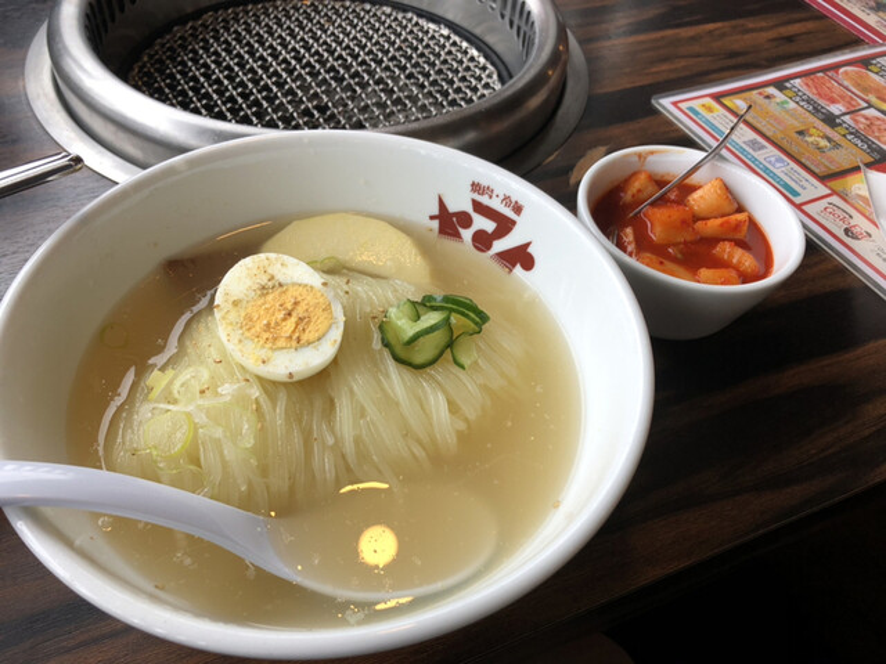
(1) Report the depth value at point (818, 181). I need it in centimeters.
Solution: 47.9
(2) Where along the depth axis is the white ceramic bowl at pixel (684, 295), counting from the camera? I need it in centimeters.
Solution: 35.9
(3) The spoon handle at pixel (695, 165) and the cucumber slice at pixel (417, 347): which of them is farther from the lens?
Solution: spoon handle
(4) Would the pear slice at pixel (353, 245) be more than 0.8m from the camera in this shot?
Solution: no
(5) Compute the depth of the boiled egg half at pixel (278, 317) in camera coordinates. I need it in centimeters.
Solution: 33.7
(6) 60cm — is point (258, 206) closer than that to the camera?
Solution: yes
